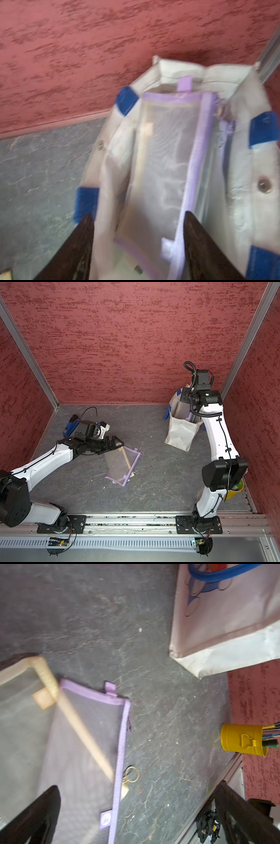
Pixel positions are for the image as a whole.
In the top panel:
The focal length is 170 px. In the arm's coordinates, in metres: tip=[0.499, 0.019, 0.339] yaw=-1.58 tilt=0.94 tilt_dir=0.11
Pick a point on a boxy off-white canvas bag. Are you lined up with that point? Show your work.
Boxy off-white canvas bag: pixel (260, 168)
Going straight down, the gripper lands at: (153, 221)
Error right in the picture ≈ 0.132 m
Error up in the picture ≈ 0.053 m
Picture right, in the arm's axes = (cos(yaw), sin(yaw)) = (cos(-1.58), sin(-1.58)) = (-0.009, -1.000)
Picture up, in the arm's axes = (-sin(yaw), cos(yaw)) = (1.000, -0.009)
Move = error right × picture right + error up × picture up = 0.132 × (-0.009, -1.000) + 0.053 × (1.000, -0.009) = (0.052, -0.132) m
Target = tip + move = (0.499, 0.019) + (0.052, -0.132) = (0.551, -0.113) m
Distance to move = √(0.052² + (-0.132)²) = 0.142 m
Lined up (within 0.02 m)? 0.142 ≥ 0.02, so no
